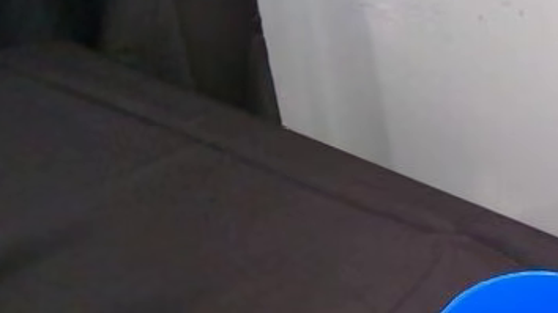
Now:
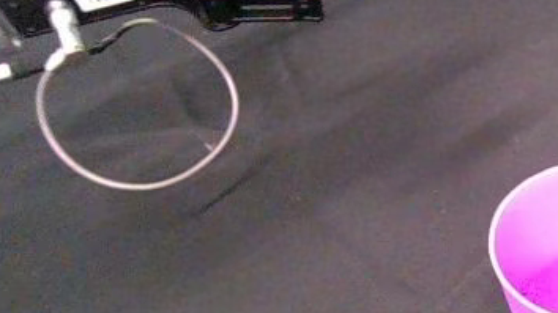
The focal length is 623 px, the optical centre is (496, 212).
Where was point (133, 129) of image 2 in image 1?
out of view
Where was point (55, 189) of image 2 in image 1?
out of view
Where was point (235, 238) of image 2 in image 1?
out of view
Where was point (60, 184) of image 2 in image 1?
out of view
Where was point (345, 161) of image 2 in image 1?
out of view
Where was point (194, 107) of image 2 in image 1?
out of view
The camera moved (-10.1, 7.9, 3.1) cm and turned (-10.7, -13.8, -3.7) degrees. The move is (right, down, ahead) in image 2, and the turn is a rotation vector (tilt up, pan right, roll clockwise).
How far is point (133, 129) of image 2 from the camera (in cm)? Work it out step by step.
Match in image 1: out of view, so can't triangulate
Estimated depth ≈ 37.9 cm
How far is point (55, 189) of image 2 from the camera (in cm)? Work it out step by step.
Match in image 1: out of view, so can't triangulate
Estimated depth ≈ 35.3 cm
